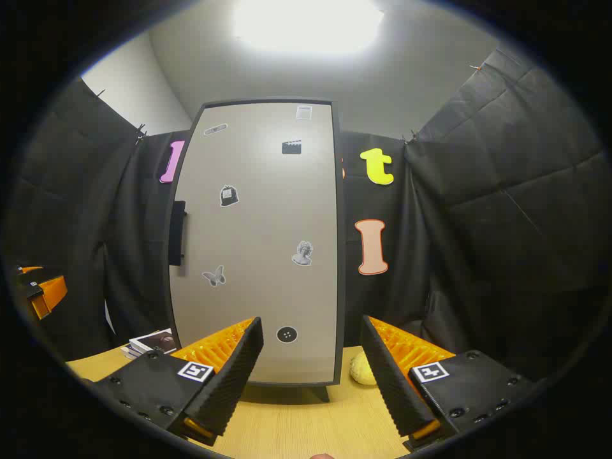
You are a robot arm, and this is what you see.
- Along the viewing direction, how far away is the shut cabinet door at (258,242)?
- Around 38.1 centimetres.
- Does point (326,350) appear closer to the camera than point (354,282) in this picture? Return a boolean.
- True
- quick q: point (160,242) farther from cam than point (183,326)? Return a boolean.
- True
